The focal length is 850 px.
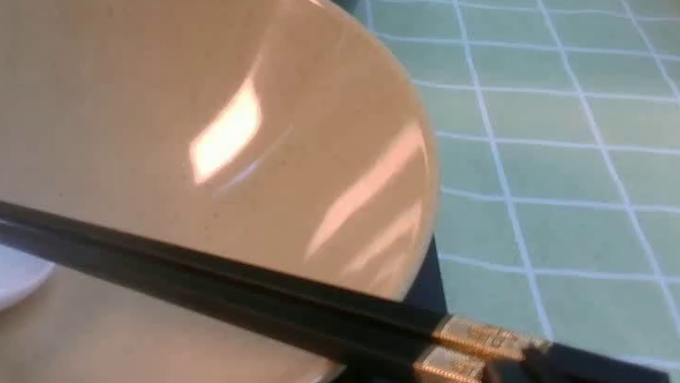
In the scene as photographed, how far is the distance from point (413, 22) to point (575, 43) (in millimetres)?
83

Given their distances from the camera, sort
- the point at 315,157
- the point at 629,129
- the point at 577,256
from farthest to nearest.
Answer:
the point at 629,129 > the point at 577,256 > the point at 315,157

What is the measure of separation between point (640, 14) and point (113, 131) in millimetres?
308

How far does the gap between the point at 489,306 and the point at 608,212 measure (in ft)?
0.253

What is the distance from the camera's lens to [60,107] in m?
0.290

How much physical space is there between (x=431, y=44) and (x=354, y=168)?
0.661ft

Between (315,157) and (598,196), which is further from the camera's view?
(598,196)

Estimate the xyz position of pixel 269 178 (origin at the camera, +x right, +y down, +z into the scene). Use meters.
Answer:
(-0.022, -0.004, 0.269)

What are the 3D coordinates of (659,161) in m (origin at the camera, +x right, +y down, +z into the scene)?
(0.137, -0.013, 0.372)

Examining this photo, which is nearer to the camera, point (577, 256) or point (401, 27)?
point (577, 256)

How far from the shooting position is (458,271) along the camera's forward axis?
0.310 m

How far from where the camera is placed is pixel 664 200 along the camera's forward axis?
1.156 ft

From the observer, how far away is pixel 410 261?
19.1 centimetres

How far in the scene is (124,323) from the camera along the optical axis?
0.255 metres

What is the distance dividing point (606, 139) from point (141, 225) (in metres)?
0.211

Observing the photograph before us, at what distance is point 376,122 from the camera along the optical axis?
0.789ft

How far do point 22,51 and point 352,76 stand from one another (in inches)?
4.53

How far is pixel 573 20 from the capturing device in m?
0.459

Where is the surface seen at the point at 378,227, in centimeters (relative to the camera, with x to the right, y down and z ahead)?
(1.0, 0.9, 22.0)

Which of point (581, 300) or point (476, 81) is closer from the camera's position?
point (581, 300)

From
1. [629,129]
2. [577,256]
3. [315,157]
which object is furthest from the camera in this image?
[629,129]

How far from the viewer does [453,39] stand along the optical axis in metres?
0.432

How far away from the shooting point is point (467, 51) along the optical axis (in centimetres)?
42.6
